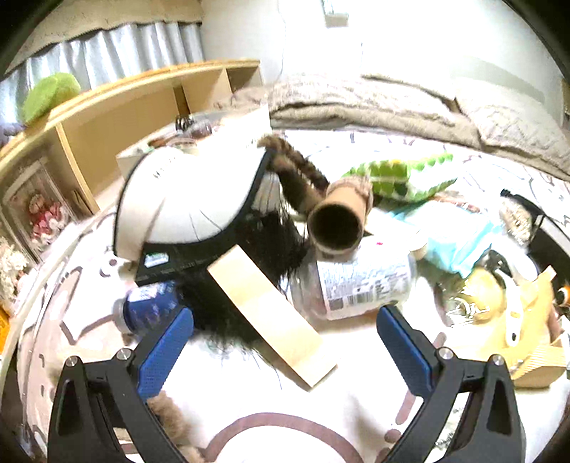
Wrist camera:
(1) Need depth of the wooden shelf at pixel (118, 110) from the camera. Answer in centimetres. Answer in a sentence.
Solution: Seen from the camera, the wooden shelf at pixel (118, 110) lies at a depth of 49.3 cm.
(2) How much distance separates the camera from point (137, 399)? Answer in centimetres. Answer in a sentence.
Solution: In camera coordinates, point (137, 399) has a depth of 4.3 cm.
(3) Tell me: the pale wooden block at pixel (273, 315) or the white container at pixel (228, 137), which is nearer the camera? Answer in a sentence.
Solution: Of the pale wooden block at pixel (273, 315) and the white container at pixel (228, 137), the one in front from the camera's view is the pale wooden block.
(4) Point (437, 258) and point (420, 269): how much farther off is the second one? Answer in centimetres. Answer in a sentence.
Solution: The depth of point (420, 269) exceeds that of point (437, 258) by 2.9 cm.
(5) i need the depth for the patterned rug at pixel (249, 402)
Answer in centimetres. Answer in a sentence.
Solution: The distance from the camera to the patterned rug at pixel (249, 402) is 13.5 cm.
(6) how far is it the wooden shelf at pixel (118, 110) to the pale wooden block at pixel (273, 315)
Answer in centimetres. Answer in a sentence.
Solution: Between the wooden shelf at pixel (118, 110) and the pale wooden block at pixel (273, 315), the distance is 84.3 cm.
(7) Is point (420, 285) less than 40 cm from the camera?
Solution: yes
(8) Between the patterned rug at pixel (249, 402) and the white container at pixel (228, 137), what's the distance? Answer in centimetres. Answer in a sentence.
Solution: The white container at pixel (228, 137) lies at a distance from the patterned rug at pixel (249, 402) of about 39.0 cm.
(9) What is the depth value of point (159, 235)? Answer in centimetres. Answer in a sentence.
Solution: In camera coordinates, point (159, 235) has a depth of 20.5 cm.
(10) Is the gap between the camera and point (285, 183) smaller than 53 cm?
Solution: yes
